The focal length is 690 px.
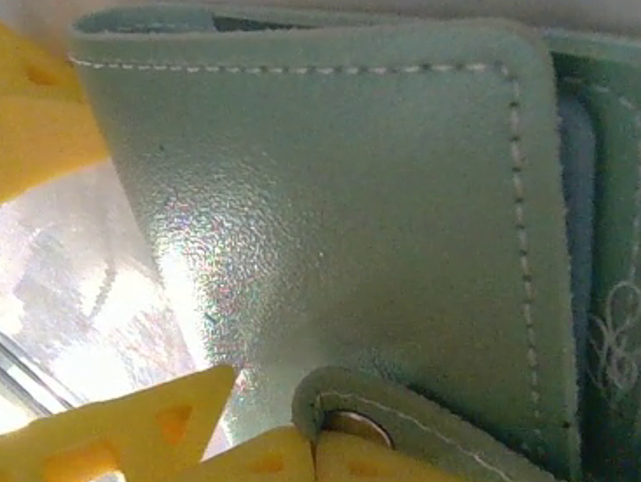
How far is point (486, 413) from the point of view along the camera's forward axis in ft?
0.251

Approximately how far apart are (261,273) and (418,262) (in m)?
0.027

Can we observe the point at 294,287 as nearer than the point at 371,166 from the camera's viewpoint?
No

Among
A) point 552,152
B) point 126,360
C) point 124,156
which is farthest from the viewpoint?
point 126,360

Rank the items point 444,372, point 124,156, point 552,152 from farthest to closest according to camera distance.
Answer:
point 124,156
point 444,372
point 552,152

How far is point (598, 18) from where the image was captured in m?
0.060

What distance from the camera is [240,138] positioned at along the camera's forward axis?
0.253 ft

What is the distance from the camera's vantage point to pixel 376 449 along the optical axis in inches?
3.27

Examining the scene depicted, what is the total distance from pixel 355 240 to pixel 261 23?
0.096ft

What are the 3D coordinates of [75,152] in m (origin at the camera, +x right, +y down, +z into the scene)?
(-0.045, -0.016, 0.124)

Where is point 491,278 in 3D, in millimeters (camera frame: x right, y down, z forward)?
(16, 4, 65)

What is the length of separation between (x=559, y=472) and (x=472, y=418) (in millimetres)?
11

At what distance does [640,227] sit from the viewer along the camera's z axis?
0.062 m

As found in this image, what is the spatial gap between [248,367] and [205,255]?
0.071ft

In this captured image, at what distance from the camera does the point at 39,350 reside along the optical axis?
24.7cm

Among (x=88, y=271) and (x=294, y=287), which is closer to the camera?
(x=294, y=287)

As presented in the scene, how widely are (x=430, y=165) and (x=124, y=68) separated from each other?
44 mm

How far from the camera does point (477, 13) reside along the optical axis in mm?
66

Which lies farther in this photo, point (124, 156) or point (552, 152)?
point (124, 156)

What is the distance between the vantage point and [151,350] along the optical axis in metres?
0.175

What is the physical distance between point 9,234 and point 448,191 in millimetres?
166

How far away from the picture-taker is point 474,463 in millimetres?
76

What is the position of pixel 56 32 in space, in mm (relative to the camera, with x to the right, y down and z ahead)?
(-46, -36, 116)
